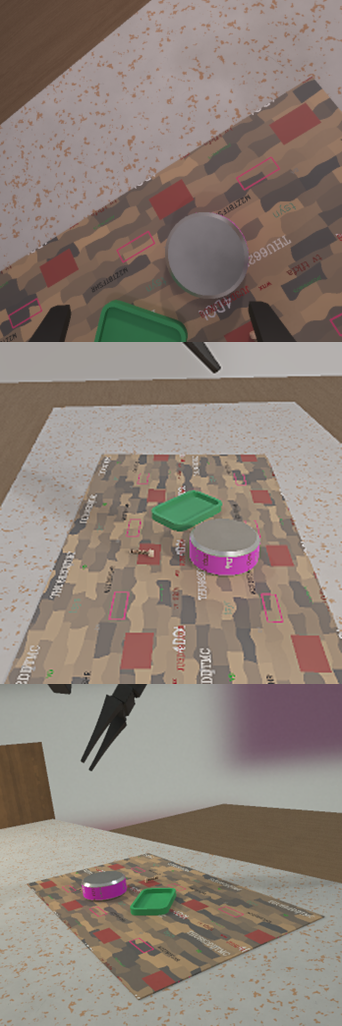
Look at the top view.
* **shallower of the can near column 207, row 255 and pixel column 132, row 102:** can near column 207, row 255
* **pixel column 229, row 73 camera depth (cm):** 40.0
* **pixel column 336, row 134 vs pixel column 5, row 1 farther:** pixel column 5, row 1
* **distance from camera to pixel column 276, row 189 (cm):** 36.9
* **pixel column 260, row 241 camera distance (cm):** 36.5
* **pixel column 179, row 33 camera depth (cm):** 42.1
